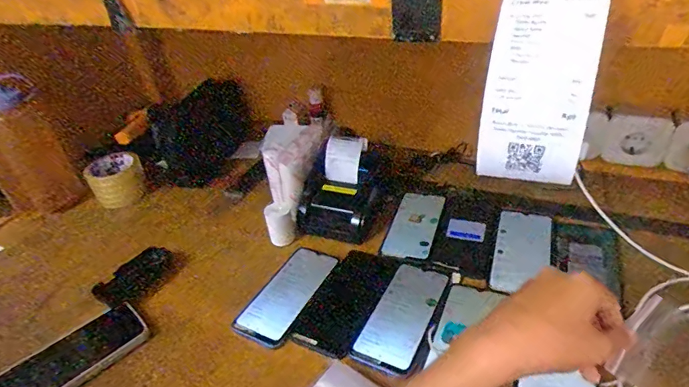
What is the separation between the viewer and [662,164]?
65.0 cm

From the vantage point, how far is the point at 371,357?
49.2 cm

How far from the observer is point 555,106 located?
244mm

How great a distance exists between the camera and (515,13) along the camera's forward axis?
0.255m

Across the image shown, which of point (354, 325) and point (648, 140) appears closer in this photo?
point (354, 325)

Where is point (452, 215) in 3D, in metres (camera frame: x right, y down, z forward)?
(0.166, 0.034, 0.672)

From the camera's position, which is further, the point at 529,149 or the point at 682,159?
the point at 682,159

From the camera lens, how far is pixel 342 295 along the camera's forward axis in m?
0.571

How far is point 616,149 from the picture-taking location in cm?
66.6

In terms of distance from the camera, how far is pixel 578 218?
639mm

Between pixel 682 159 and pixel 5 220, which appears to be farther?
pixel 5 220

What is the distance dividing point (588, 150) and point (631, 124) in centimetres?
6.7

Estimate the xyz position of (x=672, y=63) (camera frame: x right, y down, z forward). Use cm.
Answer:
(44.9, -17.7, 59.6)

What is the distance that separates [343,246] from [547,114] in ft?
1.446

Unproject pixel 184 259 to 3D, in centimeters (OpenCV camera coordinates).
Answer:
(-24.8, 10.2, 67.7)

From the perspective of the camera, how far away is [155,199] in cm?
79.8

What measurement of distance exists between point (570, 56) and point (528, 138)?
0.161ft

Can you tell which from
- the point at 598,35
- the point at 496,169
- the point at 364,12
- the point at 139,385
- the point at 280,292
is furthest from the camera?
the point at 280,292

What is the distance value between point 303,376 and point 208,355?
12.2 centimetres

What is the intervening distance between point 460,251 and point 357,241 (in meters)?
0.150

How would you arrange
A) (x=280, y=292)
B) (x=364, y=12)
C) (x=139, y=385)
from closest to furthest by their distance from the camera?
(x=364, y=12) → (x=139, y=385) → (x=280, y=292)

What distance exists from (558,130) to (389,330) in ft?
1.145

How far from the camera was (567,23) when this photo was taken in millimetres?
245
